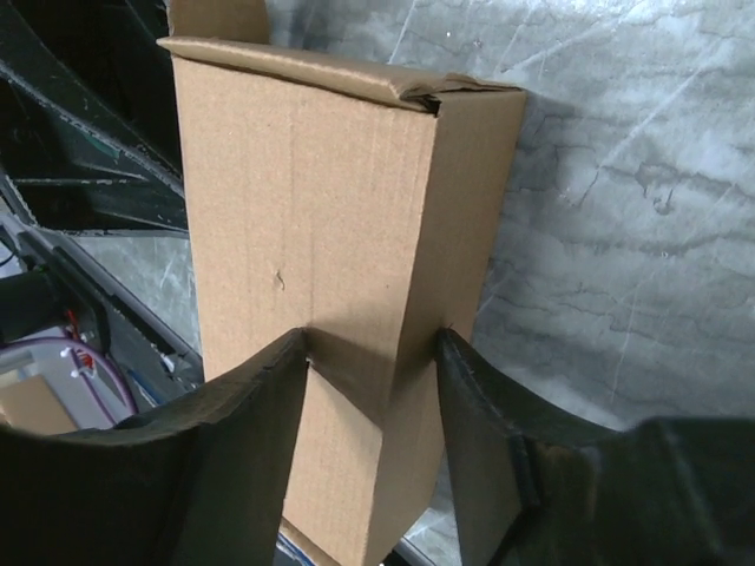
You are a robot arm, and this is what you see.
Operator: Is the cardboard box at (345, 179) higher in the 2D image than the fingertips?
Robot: Yes.
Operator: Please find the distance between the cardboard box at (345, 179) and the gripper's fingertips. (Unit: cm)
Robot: Something like 5.7 centimetres.
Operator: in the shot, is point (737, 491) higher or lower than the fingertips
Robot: In the shot, point (737, 491) appears lower than the fingertips.
